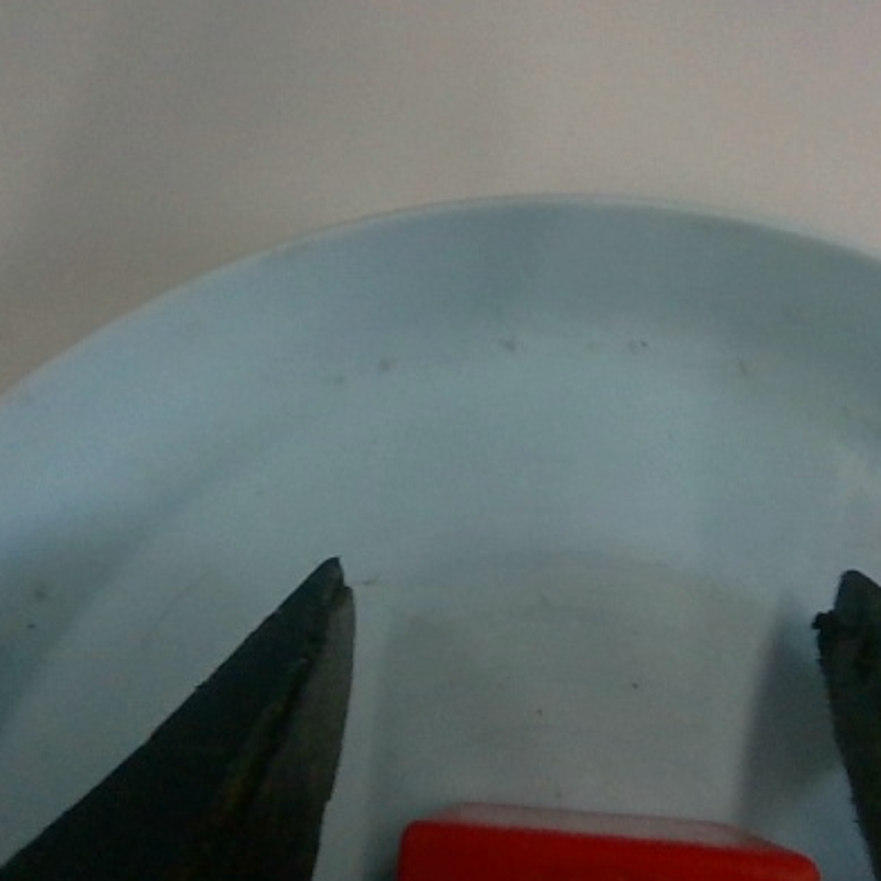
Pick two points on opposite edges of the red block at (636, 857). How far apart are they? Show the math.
Physical size ≈ 4.2 cm
Opposite edges: (401, 857), (805, 857)
Size in the image = 805 - 401 = 404 px
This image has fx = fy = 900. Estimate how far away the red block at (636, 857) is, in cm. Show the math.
Distance from the camera = focal length × physical size / size in the image = 900 × 4.2 / 404 = 9.4 cm
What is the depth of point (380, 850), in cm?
9.7
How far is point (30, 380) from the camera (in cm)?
10.5
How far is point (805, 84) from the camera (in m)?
0.143
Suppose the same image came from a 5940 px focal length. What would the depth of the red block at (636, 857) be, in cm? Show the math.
Distance from the camera = focal length × physical size / size in the image = 5940 × 4.2 / 404 = 61.8 cm
